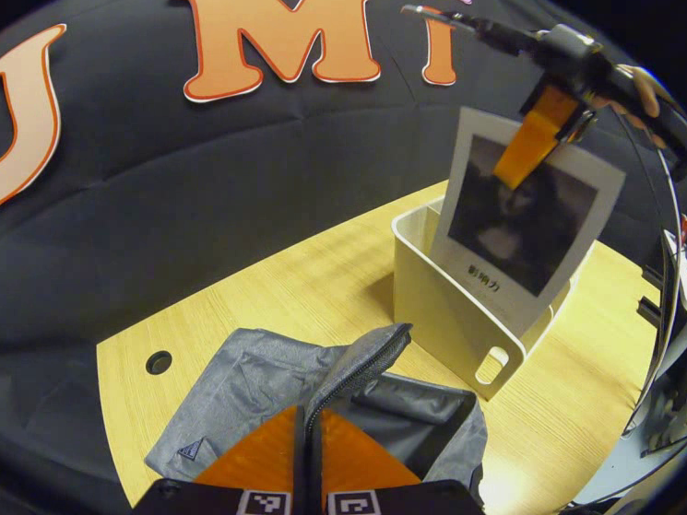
### Give the depth of point <157, 251> relative to the camera. (Unit: inches)
17.1

### what is distance between the white bookshelf located at <449, 310> and the wooden table located at <302, 286>
(Unit: inches)
11.9

### point <513, 263> vs the dark portrait cover located at <527, 221>, which is further away
point <513, 263>

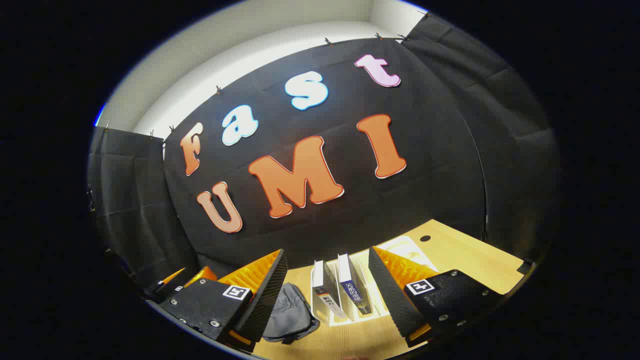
### Give the depth of point <246, 125> relative to the camera. (Unit: inches)
27.1

### what is distance between point <295, 200> and the rack located at <400, 250>
(Unit: inches)
20.0

### point <416, 124> vs the rack located at <400, 250>, which is further away
point <416, 124>

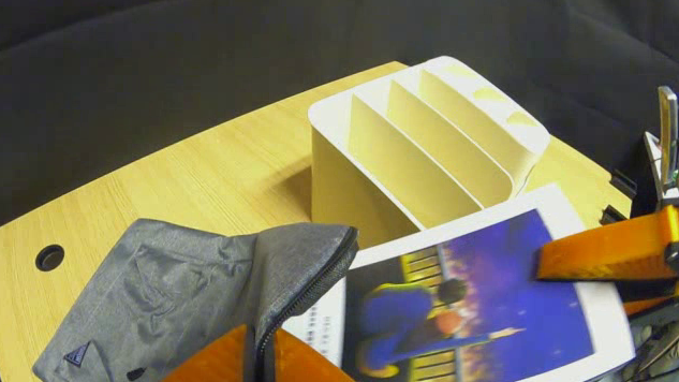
### Give the depth of the pale wood-grain worktop located at <188, 176> relative to the camera. (Unit: inches)
21.5

### what is distance between the blue-and-purple picture cover located at <477, 305> and the pale wood-grain worktop located at <188, 176>
(Unit: inches)
20.0

### point <231, 109> vs the blue-and-purple picture cover located at <477, 305>, which is further away
point <231, 109>

